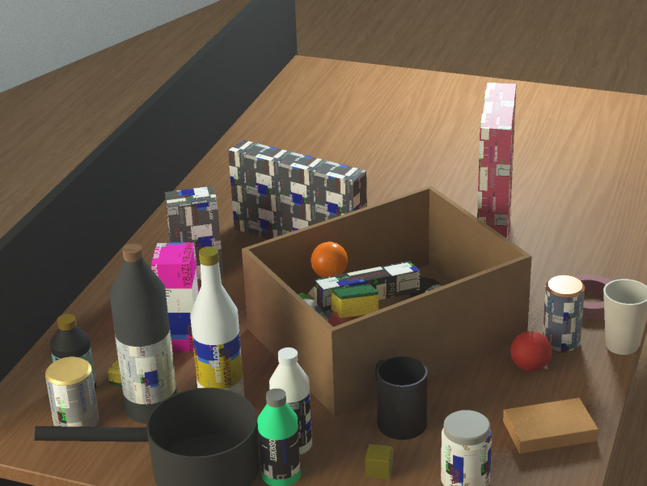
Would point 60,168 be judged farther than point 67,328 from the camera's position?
Yes

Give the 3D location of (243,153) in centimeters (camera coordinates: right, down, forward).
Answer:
(-15.5, -17.4, 265.1)

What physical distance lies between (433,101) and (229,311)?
124.2 centimetres

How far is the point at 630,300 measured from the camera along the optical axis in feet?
7.758

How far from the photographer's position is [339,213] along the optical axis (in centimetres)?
259.4

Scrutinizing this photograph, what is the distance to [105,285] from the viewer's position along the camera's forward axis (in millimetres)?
2598

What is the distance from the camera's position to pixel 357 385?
2235 millimetres

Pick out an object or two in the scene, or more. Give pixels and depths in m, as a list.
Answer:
- box (496, 156): 2.469 m

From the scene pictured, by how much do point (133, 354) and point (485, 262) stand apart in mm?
668

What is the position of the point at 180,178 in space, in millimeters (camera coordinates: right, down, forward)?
(-308, -139, 2934)

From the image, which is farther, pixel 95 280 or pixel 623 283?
pixel 95 280

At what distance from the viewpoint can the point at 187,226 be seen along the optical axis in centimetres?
253.6

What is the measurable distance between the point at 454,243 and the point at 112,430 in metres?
0.774

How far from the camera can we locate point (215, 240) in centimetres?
256.4

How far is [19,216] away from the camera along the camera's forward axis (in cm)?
441.8

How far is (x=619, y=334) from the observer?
233.1 cm

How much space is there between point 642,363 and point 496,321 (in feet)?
4.654
